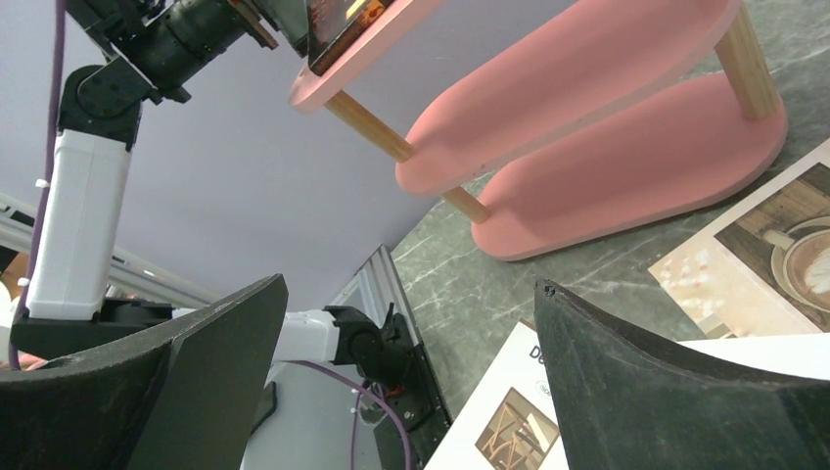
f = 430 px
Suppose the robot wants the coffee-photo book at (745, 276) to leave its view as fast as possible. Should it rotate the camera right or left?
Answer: left
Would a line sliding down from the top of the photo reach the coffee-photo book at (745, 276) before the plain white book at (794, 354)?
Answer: yes
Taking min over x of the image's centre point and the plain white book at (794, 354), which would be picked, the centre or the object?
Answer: the centre
